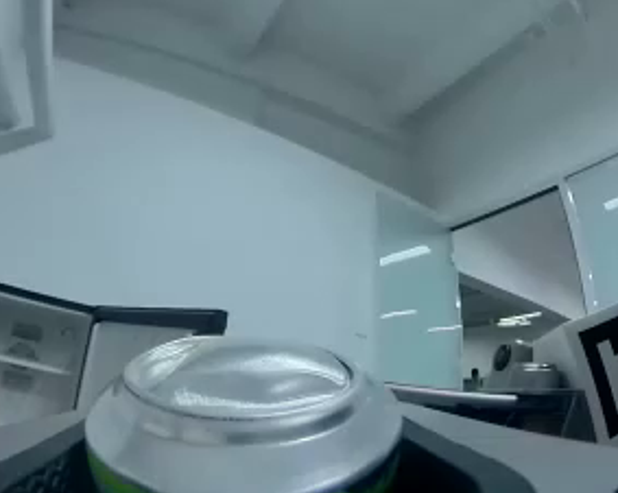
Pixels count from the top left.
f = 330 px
Tell me the distance between the camera and the surface at (361,3).
1: 3.6 m
2: 2.0 m
2
camera distance: the surface at (315,182) less than the surface at (470,184)?
1: Yes
2: No
1
Is the separation between the surface at (387,273) and the camera under 3.5 m?
1: Yes
2: No
1
If I'm looking through this camera, how far away is the surface at (36,166)?
1: 1.1 m
2: 0.6 m
1
Along the viewing direction, how far away is the surface at (416,323)?
1: 2.1 m
2: 1.4 m
1
Estimate the distance from the camera to the surface at (352,35).
1: 10.2 m
2: 4.7 m
3: 22.1 m
4: 2.2 m
4
